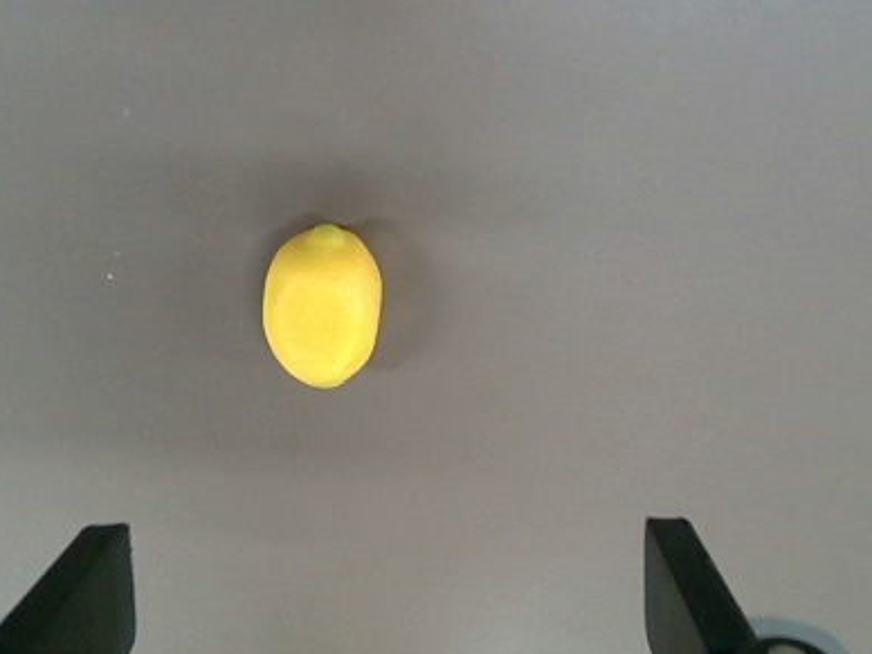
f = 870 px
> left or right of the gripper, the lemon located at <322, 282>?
left
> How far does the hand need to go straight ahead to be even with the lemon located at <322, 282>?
Roughly 281 mm ahead of the tips.
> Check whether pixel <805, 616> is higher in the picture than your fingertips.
No.
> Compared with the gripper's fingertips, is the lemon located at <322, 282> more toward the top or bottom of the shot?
The lemon located at <322, 282> is closer to the top edge than the gripper's fingertips.
